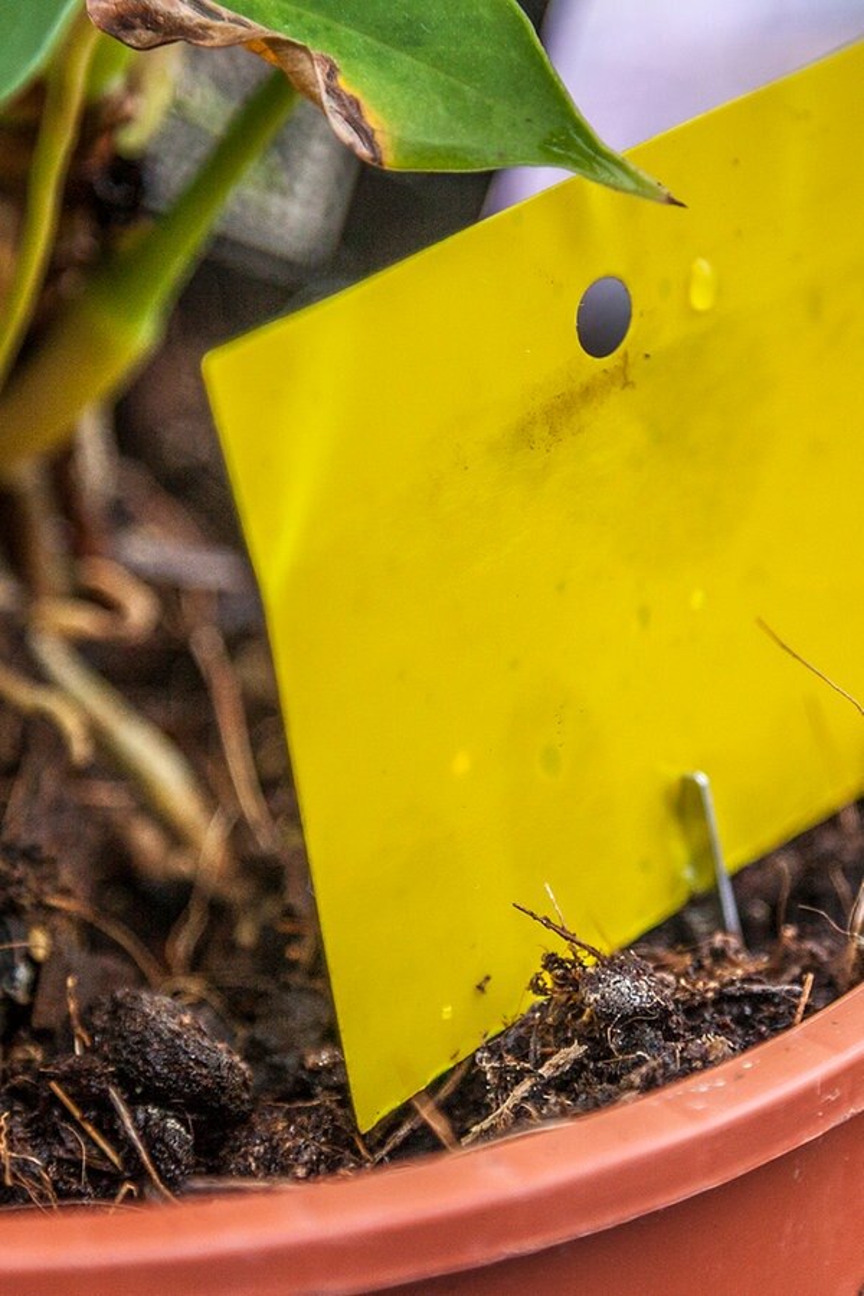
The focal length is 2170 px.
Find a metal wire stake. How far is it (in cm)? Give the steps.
Pixel: (716, 853)
Edge pixels: (696, 771), (742, 943)
Size in pixels = sqrt((742 - 696)^2 + (943 - 771)^2) = 178 px
True size: about 1.3 cm
Depth = focal length * true size / size in pixels = 2170 * 1.3 / 178 = 15.8 cm
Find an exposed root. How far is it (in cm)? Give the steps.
Pixel: (136, 748)
Edge pixels: (35, 630), (225, 863)
Size in pixels = sqrt((225 - 35)^2 + (863 - 630)^2) = 301 px
True size: about 3.1 cm
Depth = focal length * true size / size in pixels = 2170 * 3.1 / 301 = 22.3 cm
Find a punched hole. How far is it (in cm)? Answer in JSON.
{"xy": [604, 316], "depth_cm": 14.5}
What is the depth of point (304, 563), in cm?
13.3
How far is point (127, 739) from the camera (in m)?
0.222
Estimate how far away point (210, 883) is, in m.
0.208
